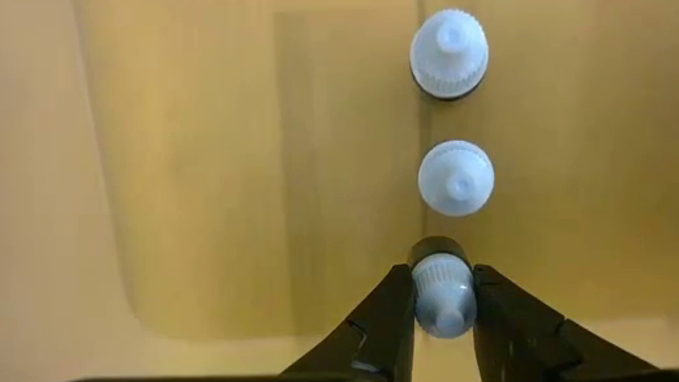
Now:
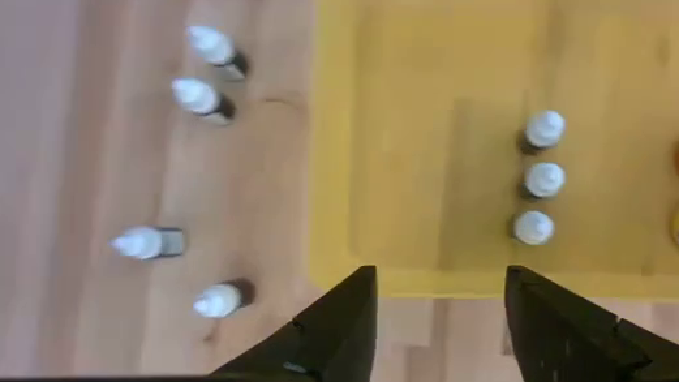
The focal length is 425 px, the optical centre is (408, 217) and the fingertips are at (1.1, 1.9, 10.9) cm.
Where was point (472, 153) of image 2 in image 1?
[321, 112]
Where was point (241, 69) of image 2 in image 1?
out of view
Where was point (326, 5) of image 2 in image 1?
out of view
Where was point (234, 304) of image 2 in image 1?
out of view
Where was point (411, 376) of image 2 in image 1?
out of view
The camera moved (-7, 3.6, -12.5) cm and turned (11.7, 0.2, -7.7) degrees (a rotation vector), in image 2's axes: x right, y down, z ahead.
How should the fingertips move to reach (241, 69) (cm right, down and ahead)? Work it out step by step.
In image 1: out of view, so can't triangulate
Depth ~ 26.7 cm
Right of the camera = (x - centre x) * depth / focal length = (241 - 408) * 26.7 / 425 = -10.5 cm
Down from the camera = (y - centre y) * depth / focal length = (69 - 217) * 26.7 / 425 = -9.3 cm
Offset = (right, down, depth) - fingertips = (-10.5, -9.3, 26.7) - (1.1, 1.9, 10.9) = (-11.6, -11.2, 15.8) cm
Between the fingers? no
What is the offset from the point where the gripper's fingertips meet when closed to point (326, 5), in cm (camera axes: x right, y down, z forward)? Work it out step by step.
In image 1: out of view, so can't triangulate
Depth ~ 27.5 cm
Right of the camera = (x - centre x) * depth / focal length = (326 - 408) * 27.5 / 425 = -5.3 cm
Down from the camera = (y - centre y) * depth / focal length = (5 - 217) * 27.5 / 425 = -13.7 cm
Offset = (right, down, depth) - fingertips = (-5.3, -13.7, 27.5) - (1.1, 1.9, 10.9) = (-6.4, -15.6, 16.6) cm
Between the fingers? no
